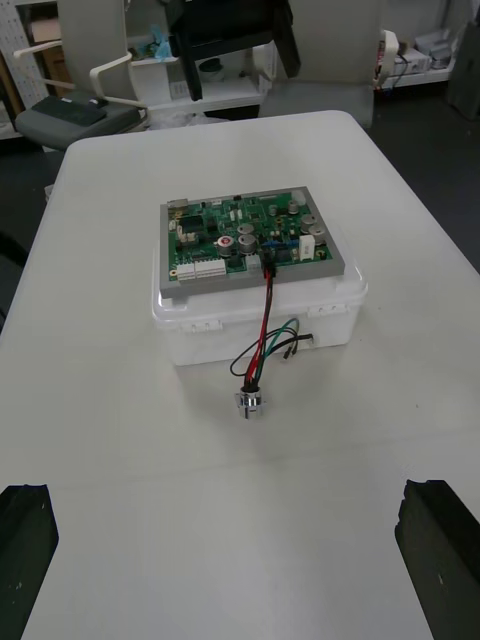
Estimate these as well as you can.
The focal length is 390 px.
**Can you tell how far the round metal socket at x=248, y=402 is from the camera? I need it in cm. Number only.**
41.8

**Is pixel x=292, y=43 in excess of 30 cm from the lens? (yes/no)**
Yes

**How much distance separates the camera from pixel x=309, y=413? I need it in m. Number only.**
0.466

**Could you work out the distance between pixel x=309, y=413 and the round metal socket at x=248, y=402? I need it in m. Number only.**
0.092

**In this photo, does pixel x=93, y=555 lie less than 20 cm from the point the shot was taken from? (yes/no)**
No

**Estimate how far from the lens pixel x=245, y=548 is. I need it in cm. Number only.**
37.4

